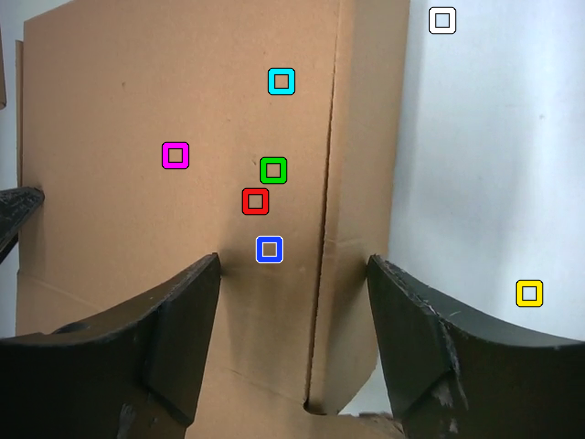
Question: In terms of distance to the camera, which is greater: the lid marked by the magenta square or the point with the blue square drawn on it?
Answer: lid marked by the magenta square

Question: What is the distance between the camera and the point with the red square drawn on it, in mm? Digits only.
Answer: 141

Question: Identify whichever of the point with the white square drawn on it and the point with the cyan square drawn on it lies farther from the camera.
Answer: point with the white square drawn on it

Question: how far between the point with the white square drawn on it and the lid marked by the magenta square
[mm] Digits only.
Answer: 139

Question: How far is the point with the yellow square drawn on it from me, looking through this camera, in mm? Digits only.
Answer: 151

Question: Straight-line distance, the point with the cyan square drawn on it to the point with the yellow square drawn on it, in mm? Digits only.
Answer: 134

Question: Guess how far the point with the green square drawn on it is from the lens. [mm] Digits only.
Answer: 136

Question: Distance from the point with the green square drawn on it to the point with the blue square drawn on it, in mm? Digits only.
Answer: 30

